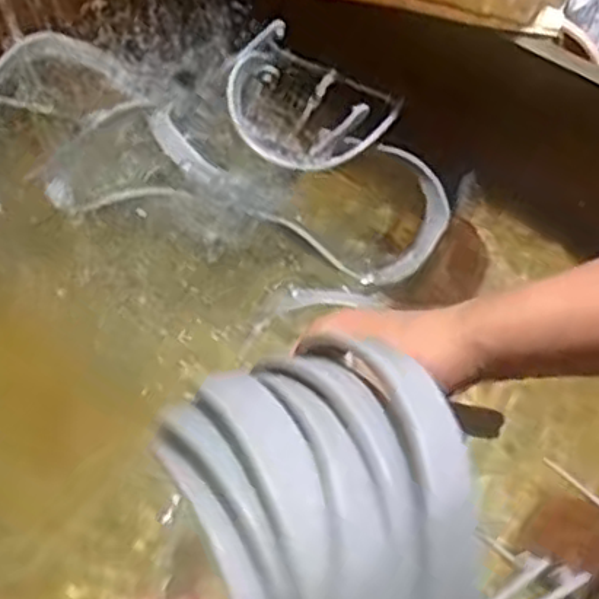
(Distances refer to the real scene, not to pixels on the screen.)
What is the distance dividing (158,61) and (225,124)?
12.3 cm

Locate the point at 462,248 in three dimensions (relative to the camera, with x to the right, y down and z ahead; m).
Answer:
(0.168, -0.052, 0.884)

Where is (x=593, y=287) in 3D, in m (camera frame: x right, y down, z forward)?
(0.132, -0.005, 0.385)

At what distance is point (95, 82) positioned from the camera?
0.977 meters

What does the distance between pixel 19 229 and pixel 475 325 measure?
0.575 meters

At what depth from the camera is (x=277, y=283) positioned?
31.89 inches

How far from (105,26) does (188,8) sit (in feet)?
0.324

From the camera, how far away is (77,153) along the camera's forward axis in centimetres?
90.4

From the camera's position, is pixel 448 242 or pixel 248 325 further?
pixel 448 242

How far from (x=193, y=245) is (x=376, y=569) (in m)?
0.563

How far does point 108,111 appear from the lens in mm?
943

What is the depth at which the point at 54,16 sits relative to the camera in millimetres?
1027

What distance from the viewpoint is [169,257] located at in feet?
2.699

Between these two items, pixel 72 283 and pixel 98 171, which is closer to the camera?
pixel 72 283

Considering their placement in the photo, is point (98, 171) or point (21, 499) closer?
point (21, 499)

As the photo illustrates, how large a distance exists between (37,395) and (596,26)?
82.0cm

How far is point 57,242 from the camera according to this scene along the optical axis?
0.837m

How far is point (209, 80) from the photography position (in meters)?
0.963

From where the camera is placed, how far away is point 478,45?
896 millimetres

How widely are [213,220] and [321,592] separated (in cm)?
58.0

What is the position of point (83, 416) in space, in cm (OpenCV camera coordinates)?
(-19.6, 10.6, 78.4)
